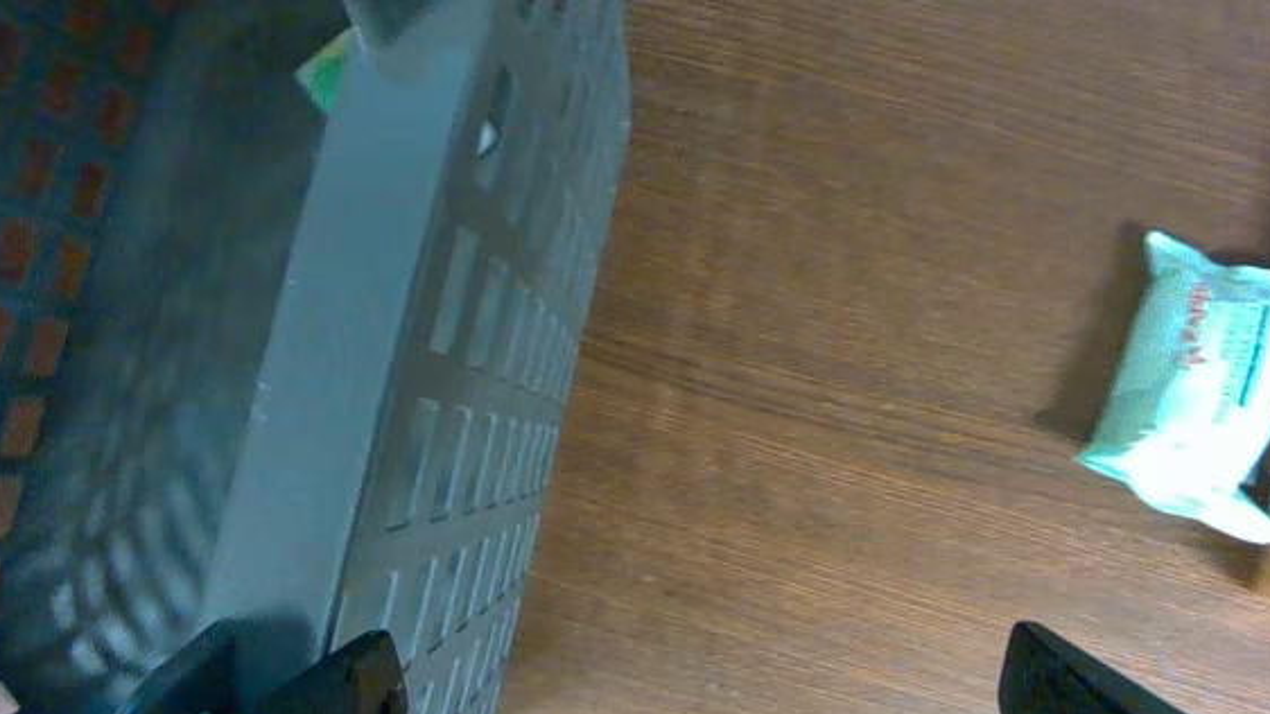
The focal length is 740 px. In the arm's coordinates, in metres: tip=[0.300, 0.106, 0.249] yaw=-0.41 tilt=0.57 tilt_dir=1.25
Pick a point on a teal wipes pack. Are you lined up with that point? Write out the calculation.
Teal wipes pack: pixel (1230, 326)
Going straight down, the gripper lands at: (733, 539)
Error right in the image ≈ 0.214 m
Error up in the image ≈ 0.096 m
Image right, in the arm's axes = (cos(yaw), sin(yaw)) = (cos(-0.41), sin(-0.41)) = (0.917, -0.399)
Image up, in the arm's axes = (-sin(yaw), cos(yaw)) = (0.399, 0.917)
Move = error right * image right + error up * image up = 0.214 * (0.917, -0.399) + 0.096 * (0.399, 0.917) = (0.235, 0.003) m
Goal = tip + move = (0.300, 0.106) + (0.235, 0.003) = (0.535, 0.109) m
Length of the move = sqrt(0.235^2 + 0.003^2) = 0.235 m
Lined up (within 0.02 m)? 0.235 >= 0.02, so no
